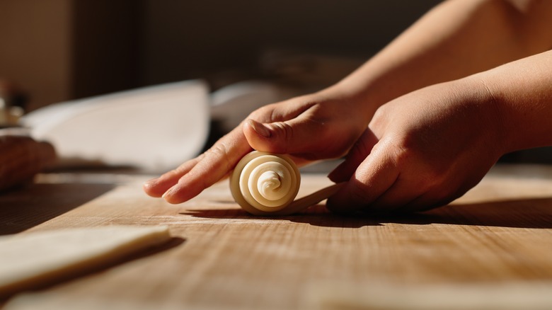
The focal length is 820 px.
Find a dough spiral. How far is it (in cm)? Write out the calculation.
Pixel: (271, 185)
Endpoints: (231, 175), (326, 197)
Span in pixels = √((326 − 231)² + (197 − 175)²) = 98 px
Real span ≈ 6.7 cm
Depth = focal length × real span ÷ span in pixels = 820 × 6.7 ÷ 98 = 56.1 cm
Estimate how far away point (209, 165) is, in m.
0.575
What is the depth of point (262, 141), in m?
0.561
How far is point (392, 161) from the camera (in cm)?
54.4
